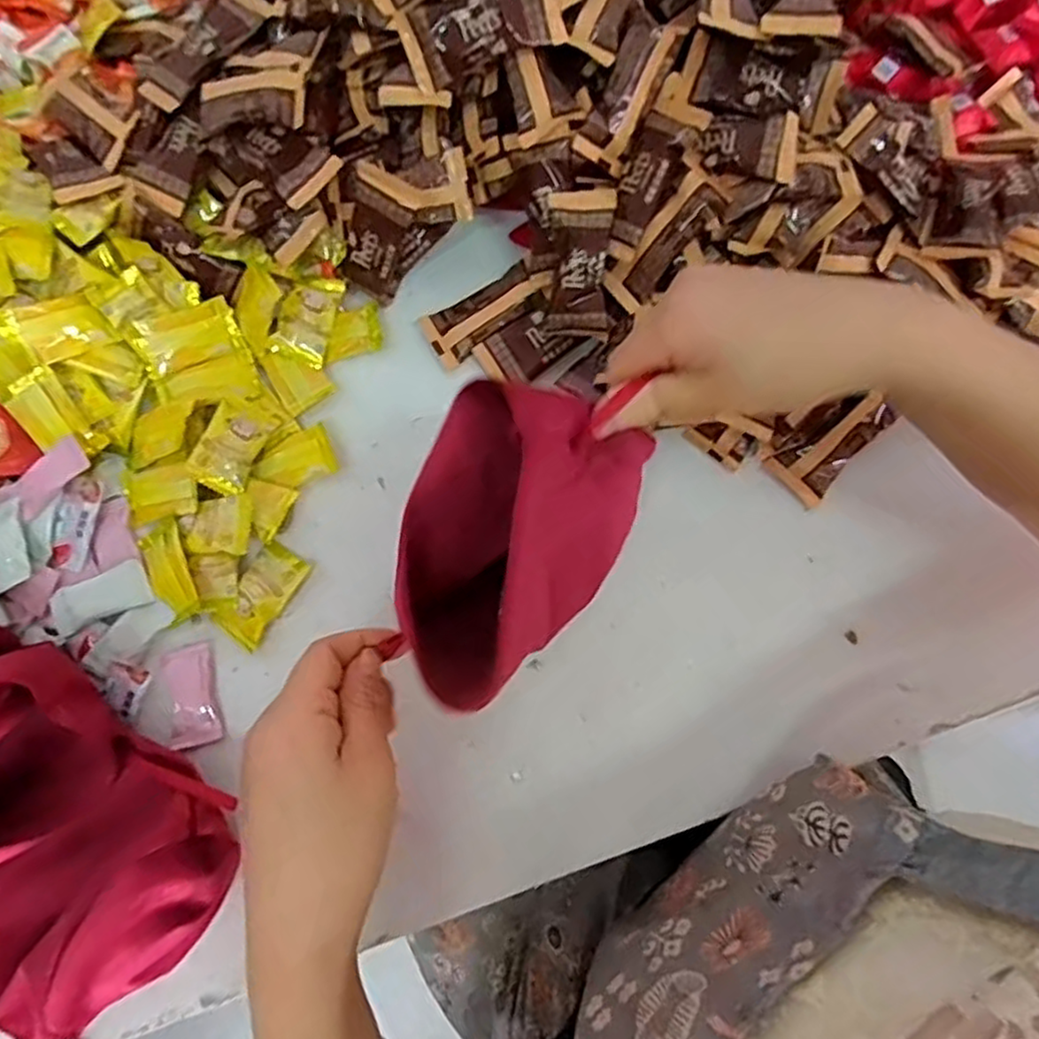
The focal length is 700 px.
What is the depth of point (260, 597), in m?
0.384
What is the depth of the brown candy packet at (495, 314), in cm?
42.0
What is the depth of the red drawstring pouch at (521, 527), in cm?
31.2
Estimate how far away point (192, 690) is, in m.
0.379
